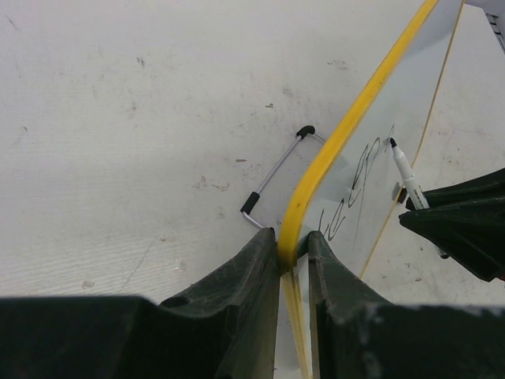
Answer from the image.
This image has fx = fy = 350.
Tell me if the white marker seen at (415, 193) is further right than the fingers. Yes or no?
Answer: Yes
How far to go forward till I'm level with the white marker seen at (415, 193)?
Answer: Approx. 93 mm.
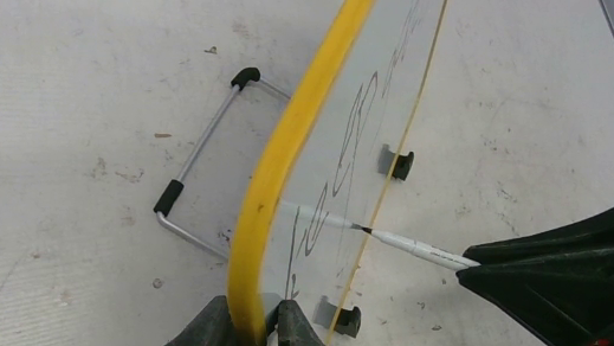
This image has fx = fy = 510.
Tell me if the white marker seen at (456, 262) is further right than the fingers. Yes or no?
Answer: Yes
How far to go forward till I'm level with the white marker seen at (456, 262)?
Answer: Approx. 123 mm.
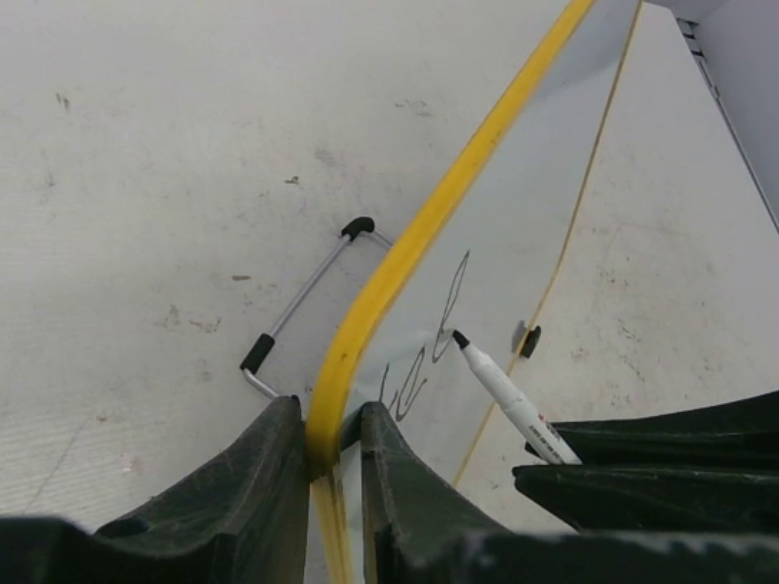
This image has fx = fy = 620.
Tell me if the white marker is further right than the fingers. Yes or no?
Answer: Yes
How far to go forward till I'm level with the white marker?
Answer: Approx. 35 mm.
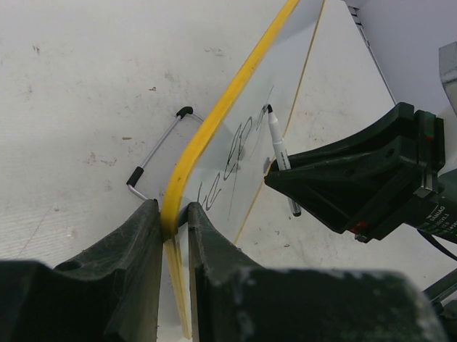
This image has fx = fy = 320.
Tell me if the board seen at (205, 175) is further right than the fingers. Yes or no?
Answer: Yes
How far to go forward till I'm level with the board?
Answer: Approx. 12 mm.
